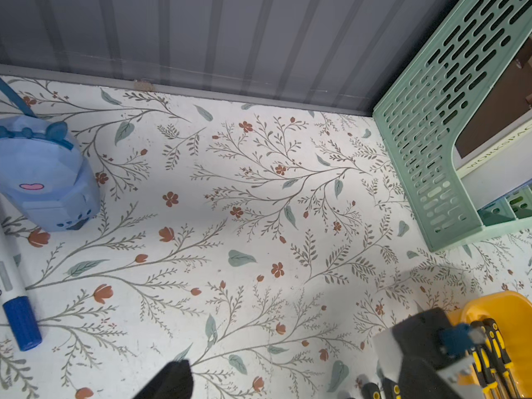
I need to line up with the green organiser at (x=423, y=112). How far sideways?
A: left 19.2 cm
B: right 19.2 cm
B
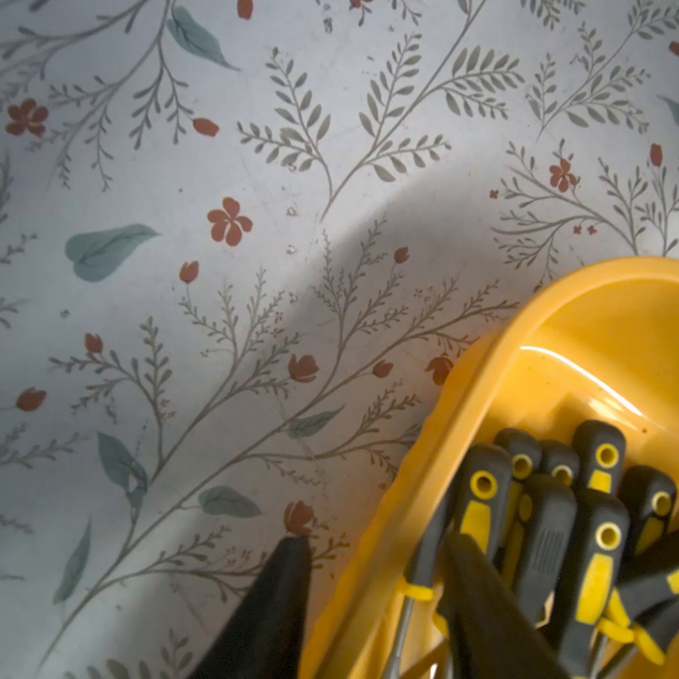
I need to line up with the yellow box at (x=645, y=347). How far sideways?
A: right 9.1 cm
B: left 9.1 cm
A
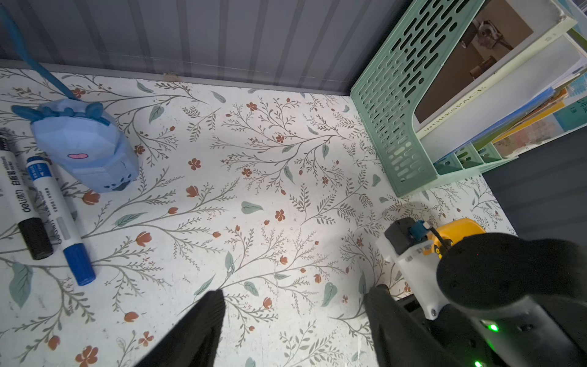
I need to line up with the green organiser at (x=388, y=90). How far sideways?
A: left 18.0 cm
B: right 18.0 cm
B
